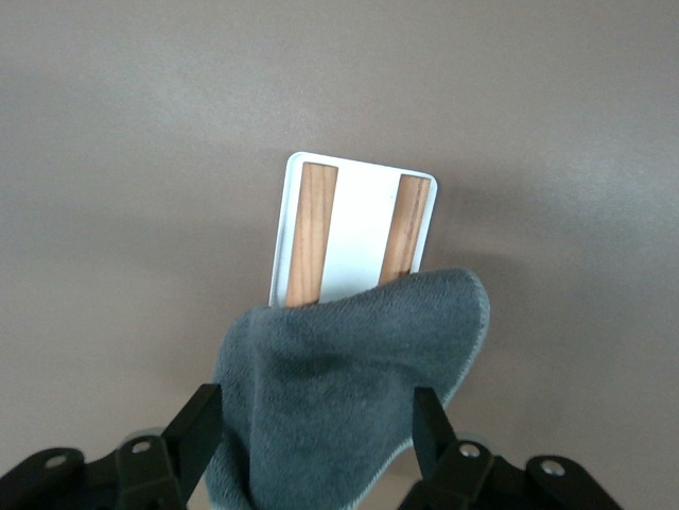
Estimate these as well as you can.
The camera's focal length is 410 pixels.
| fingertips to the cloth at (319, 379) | 30 mm |
